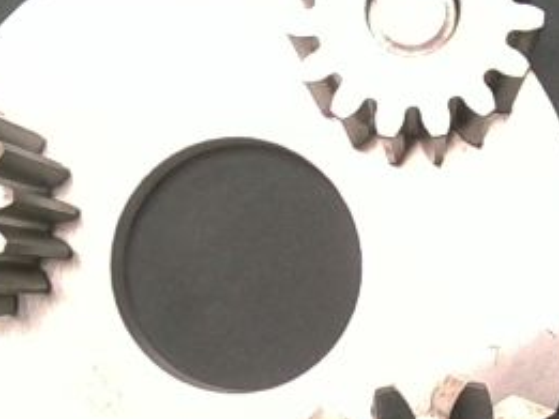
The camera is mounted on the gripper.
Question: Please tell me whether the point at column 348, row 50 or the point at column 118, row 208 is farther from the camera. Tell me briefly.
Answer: That's the point at column 118, row 208.

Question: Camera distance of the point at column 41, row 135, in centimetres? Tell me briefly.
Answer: About 17.9 cm from the camera.

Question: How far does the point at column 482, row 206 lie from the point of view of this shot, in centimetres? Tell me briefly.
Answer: 16.2 cm, roughly.

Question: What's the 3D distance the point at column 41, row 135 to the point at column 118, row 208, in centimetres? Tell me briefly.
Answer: It comes to 2.2 cm.

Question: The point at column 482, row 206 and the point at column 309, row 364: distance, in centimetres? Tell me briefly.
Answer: ~4.8 cm

